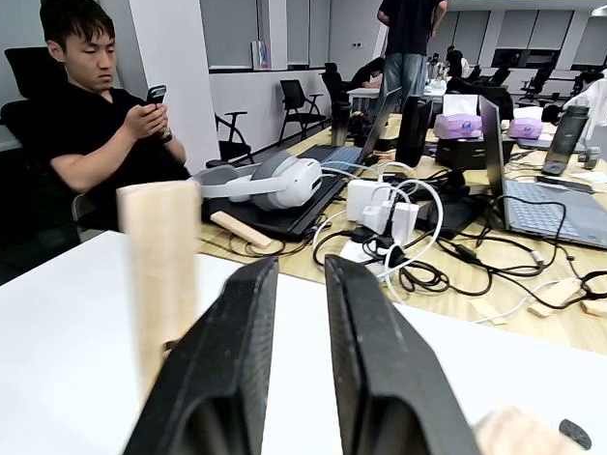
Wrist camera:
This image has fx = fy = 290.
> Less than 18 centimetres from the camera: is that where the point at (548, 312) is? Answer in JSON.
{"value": false}
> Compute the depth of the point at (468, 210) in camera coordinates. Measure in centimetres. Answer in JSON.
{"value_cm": 65.3}
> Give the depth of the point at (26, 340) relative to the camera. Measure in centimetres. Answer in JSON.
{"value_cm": 34.2}
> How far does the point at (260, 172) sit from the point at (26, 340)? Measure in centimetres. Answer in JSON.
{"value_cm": 43.5}
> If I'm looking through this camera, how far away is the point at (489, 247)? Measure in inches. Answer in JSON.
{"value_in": 21.9}
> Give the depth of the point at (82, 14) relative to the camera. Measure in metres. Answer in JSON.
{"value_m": 0.864}
